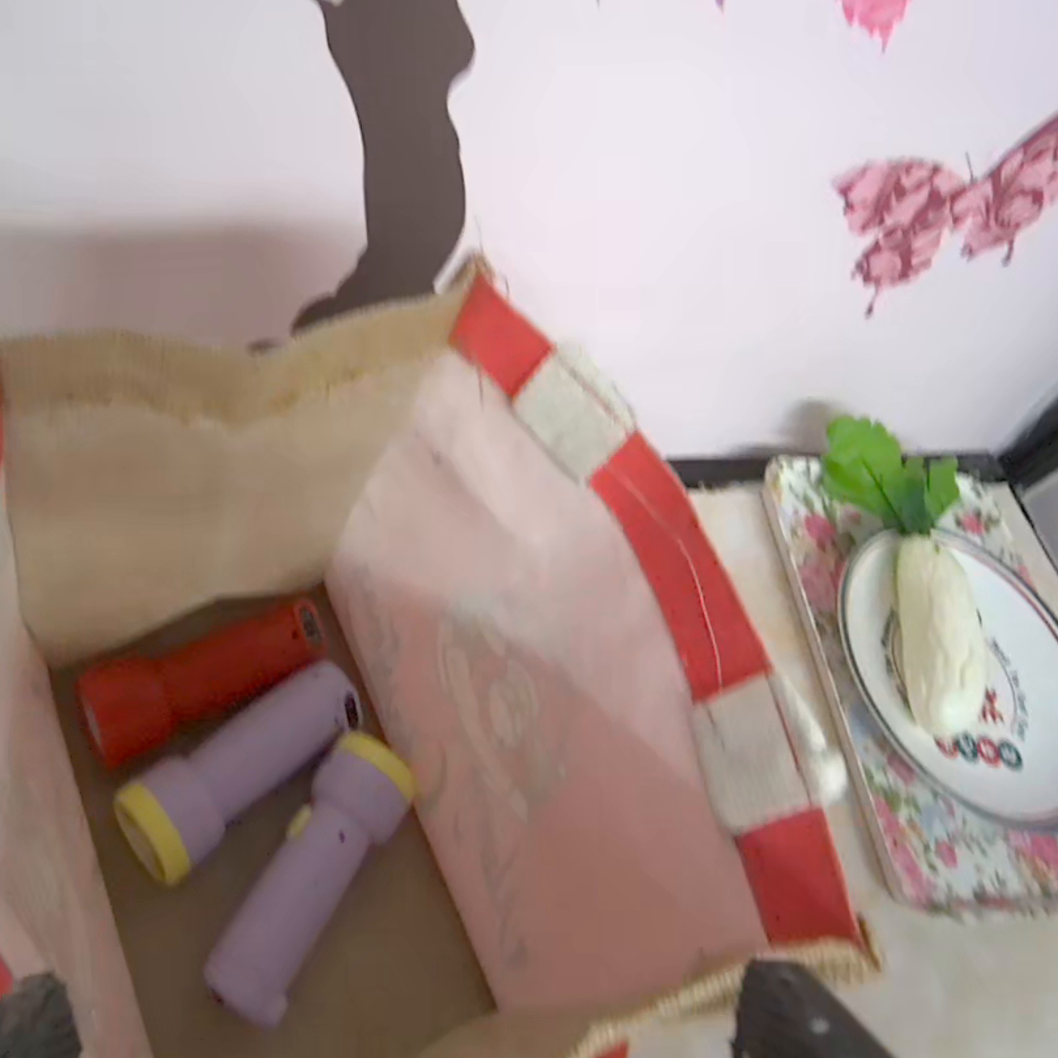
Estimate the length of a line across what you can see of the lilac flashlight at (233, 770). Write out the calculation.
Real size: about 12.1 cm
Edges: (135, 846), (348, 682)
Size in the image = sqrt((348 - 135)^2 + (846 - 682)^2) = 269 px
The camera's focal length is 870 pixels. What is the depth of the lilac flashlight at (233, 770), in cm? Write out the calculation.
Distance = focal length * real size / size in the image = 870 * 12.1 / 269 = 39.1 cm
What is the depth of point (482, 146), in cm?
41.9
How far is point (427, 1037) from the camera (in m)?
0.396
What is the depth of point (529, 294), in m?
0.508
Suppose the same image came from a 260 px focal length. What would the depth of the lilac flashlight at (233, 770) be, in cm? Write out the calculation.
Distance = focal length * real size / size in the image = 260 * 12.1 / 269 = 11.7 cm
